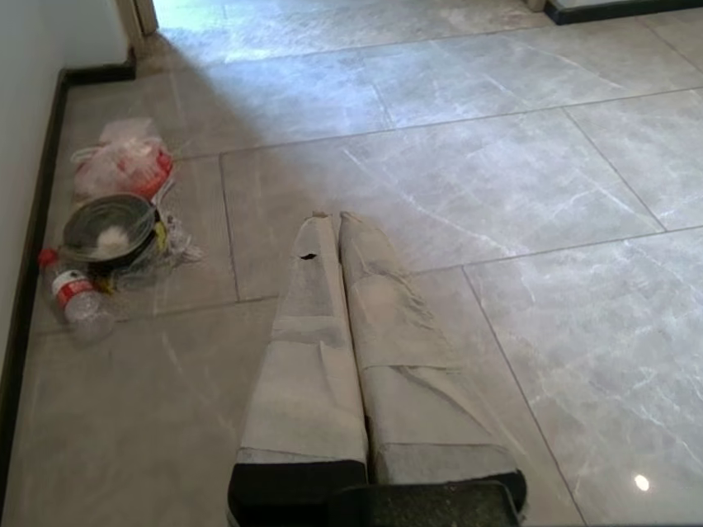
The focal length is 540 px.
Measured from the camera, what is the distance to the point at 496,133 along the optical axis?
1.26m

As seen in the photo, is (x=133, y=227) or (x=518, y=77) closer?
(x=133, y=227)

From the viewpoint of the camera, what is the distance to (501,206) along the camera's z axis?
43.47 inches

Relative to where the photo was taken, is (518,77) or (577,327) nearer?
(577,327)

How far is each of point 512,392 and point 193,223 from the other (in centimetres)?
64.7

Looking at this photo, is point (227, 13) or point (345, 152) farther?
point (227, 13)

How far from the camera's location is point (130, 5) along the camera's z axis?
1339 mm

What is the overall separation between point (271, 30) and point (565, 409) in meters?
1.26

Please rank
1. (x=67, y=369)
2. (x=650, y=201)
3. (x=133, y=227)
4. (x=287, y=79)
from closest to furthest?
(x=67, y=369) < (x=133, y=227) < (x=650, y=201) < (x=287, y=79)

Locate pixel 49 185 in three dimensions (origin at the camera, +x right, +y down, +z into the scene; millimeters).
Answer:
(-642, -167, 1072)

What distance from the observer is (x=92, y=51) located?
1280 millimetres

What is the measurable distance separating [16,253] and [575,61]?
1.40 meters

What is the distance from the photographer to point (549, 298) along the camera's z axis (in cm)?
96.5

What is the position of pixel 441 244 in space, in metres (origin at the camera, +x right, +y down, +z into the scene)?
(0.163, -0.035, 1.032)

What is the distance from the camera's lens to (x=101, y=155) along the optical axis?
3.255ft

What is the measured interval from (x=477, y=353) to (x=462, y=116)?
63.9cm

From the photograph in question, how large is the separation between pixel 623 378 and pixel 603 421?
8.8 centimetres

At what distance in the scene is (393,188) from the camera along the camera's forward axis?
1.13 meters

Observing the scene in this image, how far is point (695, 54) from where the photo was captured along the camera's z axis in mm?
1502

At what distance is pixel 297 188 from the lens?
3.657ft

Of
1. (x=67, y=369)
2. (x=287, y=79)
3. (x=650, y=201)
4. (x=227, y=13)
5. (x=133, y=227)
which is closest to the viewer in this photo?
(x=67, y=369)

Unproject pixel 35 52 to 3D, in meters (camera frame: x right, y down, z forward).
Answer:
(-0.711, -0.476, 1.122)

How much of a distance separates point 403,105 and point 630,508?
93.6 centimetres
